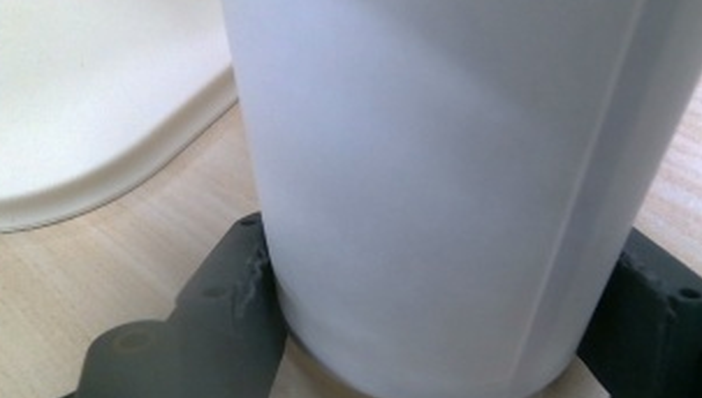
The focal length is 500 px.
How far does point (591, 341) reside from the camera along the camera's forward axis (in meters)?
0.081

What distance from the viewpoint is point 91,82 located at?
0.132m

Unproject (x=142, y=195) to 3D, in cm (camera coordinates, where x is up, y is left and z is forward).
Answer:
(0.1, 5.1, 12.7)

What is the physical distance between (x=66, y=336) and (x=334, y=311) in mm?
71

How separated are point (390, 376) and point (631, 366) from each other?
3.6 centimetres

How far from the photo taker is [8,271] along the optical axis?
11.7 centimetres

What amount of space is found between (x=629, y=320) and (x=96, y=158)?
114 millimetres

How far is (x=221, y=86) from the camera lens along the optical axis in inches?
5.28

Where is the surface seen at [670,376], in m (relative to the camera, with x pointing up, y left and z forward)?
(-0.025, -0.045, 0.066)

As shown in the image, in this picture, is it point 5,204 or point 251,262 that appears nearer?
point 251,262

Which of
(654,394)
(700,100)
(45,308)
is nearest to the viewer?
(654,394)

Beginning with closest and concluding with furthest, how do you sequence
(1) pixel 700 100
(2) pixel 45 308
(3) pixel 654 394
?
(3) pixel 654 394 → (2) pixel 45 308 → (1) pixel 700 100

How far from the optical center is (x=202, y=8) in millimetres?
144

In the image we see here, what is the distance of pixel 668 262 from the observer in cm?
7.2

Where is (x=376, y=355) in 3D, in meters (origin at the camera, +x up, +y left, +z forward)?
(-0.022, -0.004, 0.071)

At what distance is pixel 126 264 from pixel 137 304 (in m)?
0.011

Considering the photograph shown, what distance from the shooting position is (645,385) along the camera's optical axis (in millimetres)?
70

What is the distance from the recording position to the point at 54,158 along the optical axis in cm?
12.0

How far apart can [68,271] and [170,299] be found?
0.025 meters

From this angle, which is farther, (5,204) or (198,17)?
(198,17)

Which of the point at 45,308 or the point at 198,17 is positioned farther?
the point at 198,17

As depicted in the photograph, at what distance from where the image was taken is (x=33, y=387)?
4.03 inches

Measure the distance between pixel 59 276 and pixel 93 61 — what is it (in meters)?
0.057
